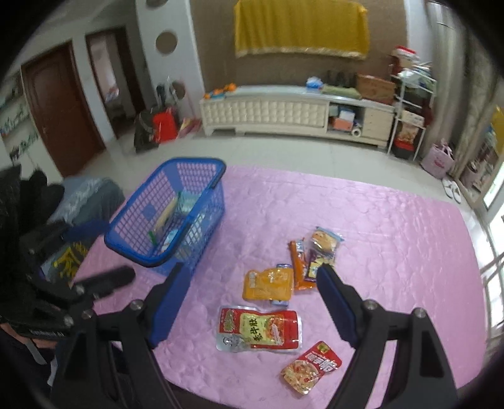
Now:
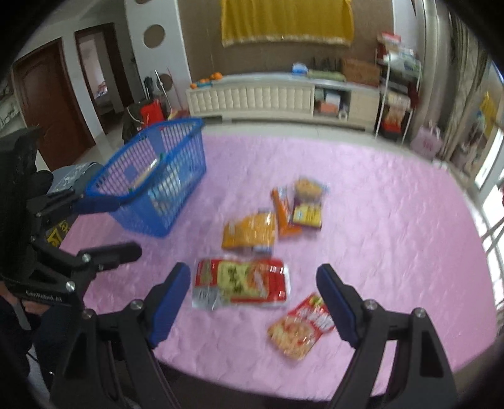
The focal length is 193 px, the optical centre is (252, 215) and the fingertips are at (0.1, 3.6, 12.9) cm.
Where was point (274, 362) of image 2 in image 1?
[283, 394]
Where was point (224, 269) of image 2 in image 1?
[246, 320]
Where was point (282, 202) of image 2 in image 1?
[299, 255]
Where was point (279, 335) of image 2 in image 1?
[290, 374]
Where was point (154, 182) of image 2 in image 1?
[179, 244]
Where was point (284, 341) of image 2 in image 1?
[293, 379]
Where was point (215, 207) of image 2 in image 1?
[235, 254]
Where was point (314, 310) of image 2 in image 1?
[320, 356]
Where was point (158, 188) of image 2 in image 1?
[182, 244]
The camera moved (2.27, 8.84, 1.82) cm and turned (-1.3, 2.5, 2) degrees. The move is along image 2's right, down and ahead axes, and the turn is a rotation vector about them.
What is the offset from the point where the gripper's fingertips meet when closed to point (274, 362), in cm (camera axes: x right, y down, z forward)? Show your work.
Match in image 1: (283, 394)
Lens distortion: too large to triangulate
Depth by eye ≈ 19.1 cm
Right of the camera ≈ 2.8 cm
Down from the camera ≈ 18.6 cm
From the fingertips = (right, down, depth) - fingertips = (2.8, 18.6, 19.1) - (0.1, 3.6, 12.9) = (2.7, 15.0, 6.2) cm
If I closed now, would that point be between the fingertips? no
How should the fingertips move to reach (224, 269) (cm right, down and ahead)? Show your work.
Match in image 1: (246, 320)
Lens distortion: too large to triangulate
Depth by eye ≈ 26.7 cm
Right of the camera ≈ -4.1 cm
Down from the camera ≈ 7.8 cm
From the fingertips = (right, down, depth) - fingertips = (-4.1, 7.8, 26.7) - (0.1, 3.6, 12.9) = (-4.2, 4.2, 13.8) cm
If I closed now, would that point be between the fingertips? no
